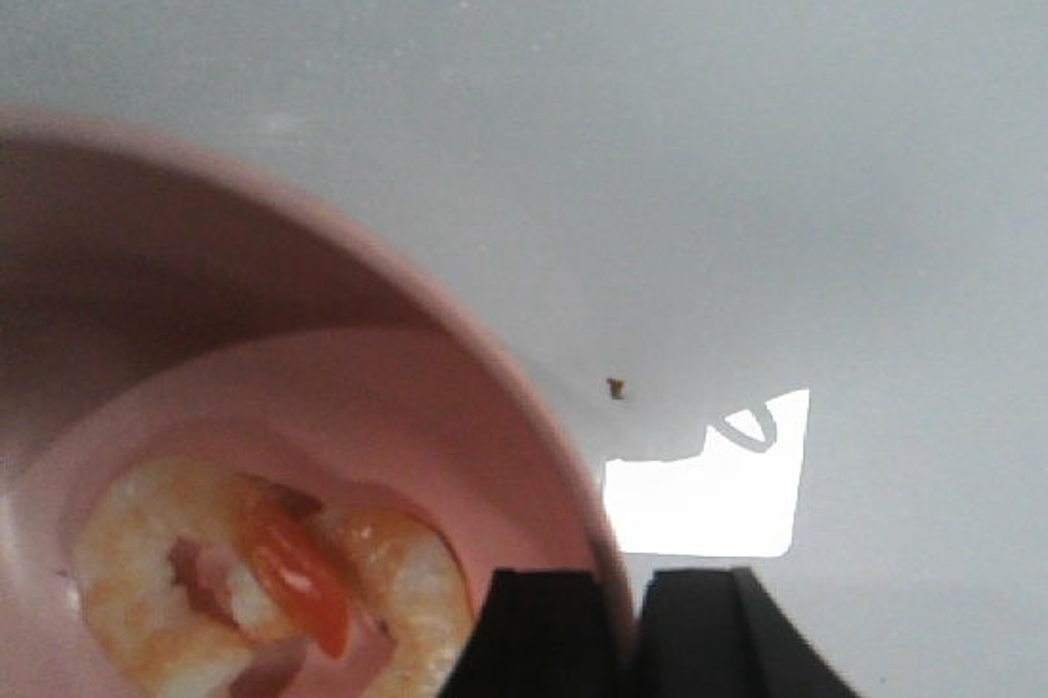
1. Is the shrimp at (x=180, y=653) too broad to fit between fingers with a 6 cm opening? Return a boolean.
false
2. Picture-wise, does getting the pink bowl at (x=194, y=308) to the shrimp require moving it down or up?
down
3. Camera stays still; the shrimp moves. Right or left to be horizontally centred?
right
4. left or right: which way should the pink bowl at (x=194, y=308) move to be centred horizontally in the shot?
right
